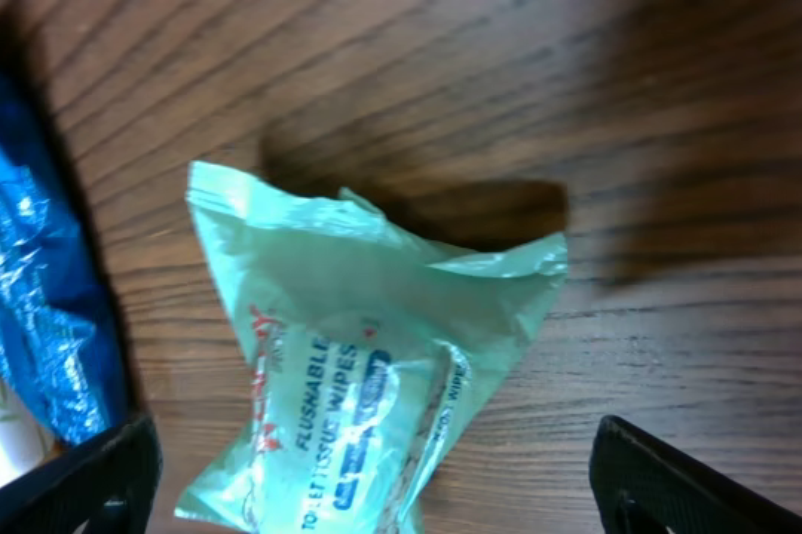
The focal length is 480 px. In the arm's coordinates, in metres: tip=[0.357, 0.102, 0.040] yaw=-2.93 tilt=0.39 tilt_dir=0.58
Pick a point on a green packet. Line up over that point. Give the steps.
Green packet: pixel (385, 318)
Where the gripper would land: (393, 396)
Offset right in the image ≈ -0.005 m
Offset up in the image ≈ 0.015 m
Image right, in the arm's axes = (cos(yaw), sin(yaw)) = (cos(-2.93), sin(-2.93)) = (-0.978, -0.210)
Image up, in the arm's axes = (-sin(yaw), cos(yaw)) = (0.210, -0.978)
Move = offset right · image right + offset up · image up = -0.005 · (-0.978, -0.210) + 0.015 · (0.210, -0.978) = (0.008, -0.014) m
Target = tip + move = (0.357, 0.102) + (0.008, -0.014) = (0.365, 0.088) m
Length of the move = √(0.008² + (-0.014)²) = 0.016 m
Lined up already (within 0.02 m)? 0.016 < 0.02, so yes
